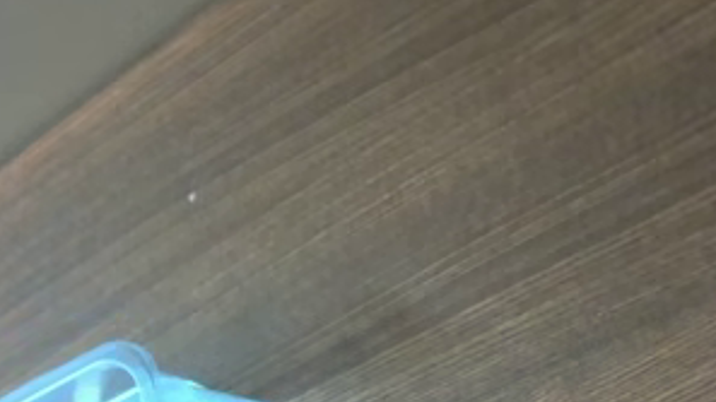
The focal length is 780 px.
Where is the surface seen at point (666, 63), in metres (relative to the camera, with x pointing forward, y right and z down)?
(0.332, 0.132, -0.059)

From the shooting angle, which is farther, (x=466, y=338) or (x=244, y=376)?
(x=244, y=376)

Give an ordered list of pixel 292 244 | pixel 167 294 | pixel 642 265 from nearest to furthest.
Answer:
pixel 642 265, pixel 292 244, pixel 167 294

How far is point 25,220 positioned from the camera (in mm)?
484

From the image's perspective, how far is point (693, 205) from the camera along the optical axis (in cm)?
30.7

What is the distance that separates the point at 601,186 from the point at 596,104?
0.125 ft

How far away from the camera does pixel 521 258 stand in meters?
0.333

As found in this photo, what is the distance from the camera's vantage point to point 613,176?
1.070 feet

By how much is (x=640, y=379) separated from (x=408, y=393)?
9.9cm

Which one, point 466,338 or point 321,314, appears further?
point 321,314

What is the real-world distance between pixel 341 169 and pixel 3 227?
0.231 meters

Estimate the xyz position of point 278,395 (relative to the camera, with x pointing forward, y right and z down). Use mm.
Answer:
(366, -37, 92)

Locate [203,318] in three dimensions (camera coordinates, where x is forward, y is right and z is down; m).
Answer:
(0.400, -0.078, 0.061)

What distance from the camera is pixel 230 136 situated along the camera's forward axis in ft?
1.415

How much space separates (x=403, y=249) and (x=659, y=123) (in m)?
0.124

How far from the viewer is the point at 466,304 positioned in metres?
0.338

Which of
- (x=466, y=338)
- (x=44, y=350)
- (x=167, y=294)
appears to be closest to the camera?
(x=466, y=338)

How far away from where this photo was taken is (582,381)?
304 mm

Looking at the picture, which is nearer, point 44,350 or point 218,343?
point 218,343

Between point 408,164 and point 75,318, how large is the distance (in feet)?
0.685

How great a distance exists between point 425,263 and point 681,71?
0.451 ft

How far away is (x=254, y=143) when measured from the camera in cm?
42.2

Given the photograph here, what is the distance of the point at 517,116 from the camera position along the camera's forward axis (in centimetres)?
35.6
